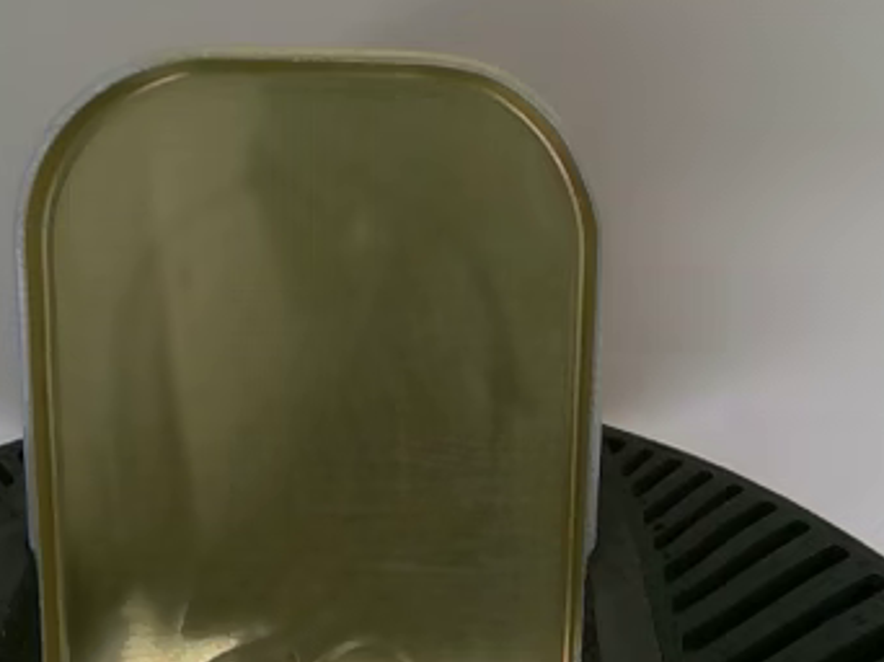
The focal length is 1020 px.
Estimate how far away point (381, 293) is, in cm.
9.2
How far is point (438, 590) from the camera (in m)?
0.10
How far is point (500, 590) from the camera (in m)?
0.10
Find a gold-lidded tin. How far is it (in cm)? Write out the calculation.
Location: (314, 368)
Edges: (32, 535), (593, 535)
Span in the image = 593 - 32 = 561 px
Real span: about 5.2 cm
Depth = focal length * real span / span in the image = 1020 * 5.2 / 561 = 9.5 cm
